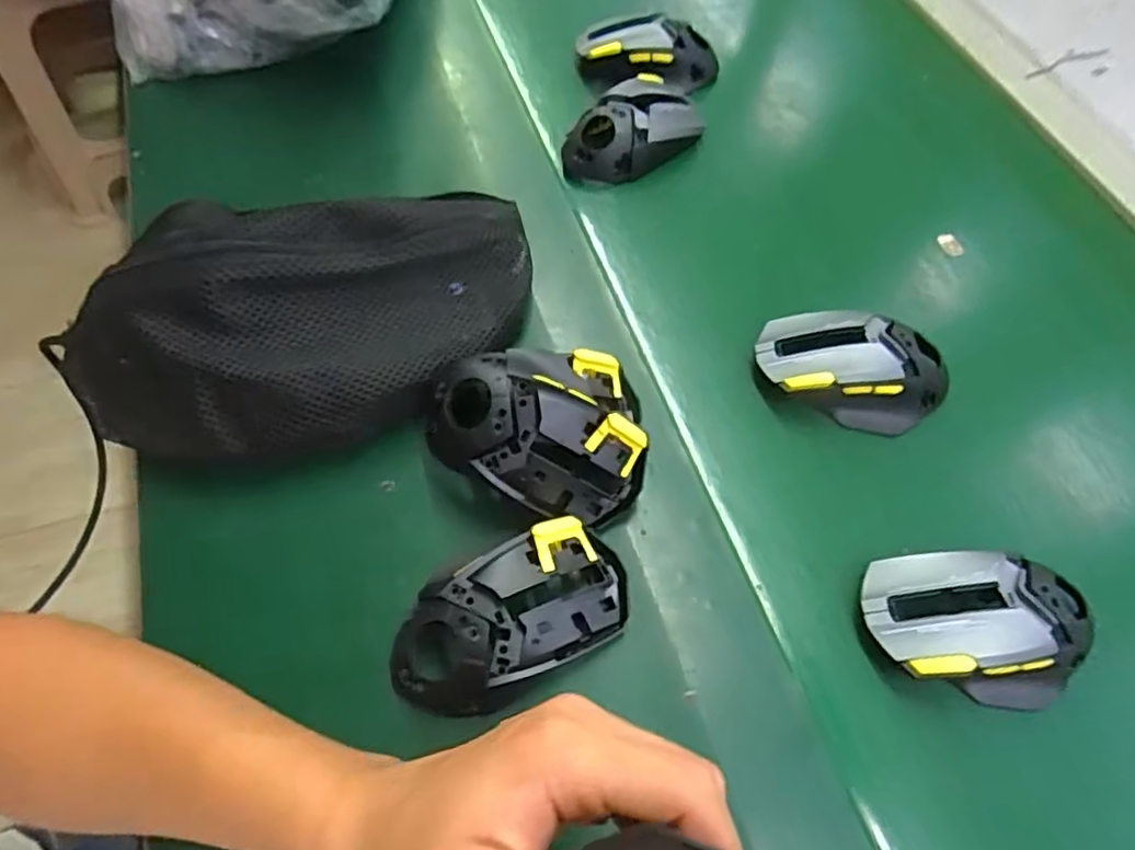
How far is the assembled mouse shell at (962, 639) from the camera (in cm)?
34.8
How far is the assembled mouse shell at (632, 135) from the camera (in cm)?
52.8
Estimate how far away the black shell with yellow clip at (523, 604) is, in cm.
33.9
